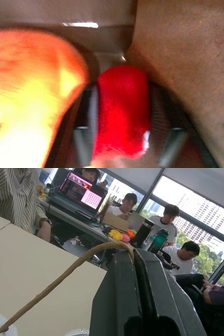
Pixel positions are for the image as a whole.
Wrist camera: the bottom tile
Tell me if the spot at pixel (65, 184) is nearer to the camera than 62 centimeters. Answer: No
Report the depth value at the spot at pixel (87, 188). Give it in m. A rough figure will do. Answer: ~1.33 meters
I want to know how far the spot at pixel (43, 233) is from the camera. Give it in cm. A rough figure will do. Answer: ~99 centimeters
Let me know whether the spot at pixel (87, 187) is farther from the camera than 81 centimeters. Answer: Yes
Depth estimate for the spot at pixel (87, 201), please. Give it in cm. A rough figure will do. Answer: ~135 centimeters
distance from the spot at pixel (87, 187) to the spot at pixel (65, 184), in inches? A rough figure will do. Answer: ~6 inches
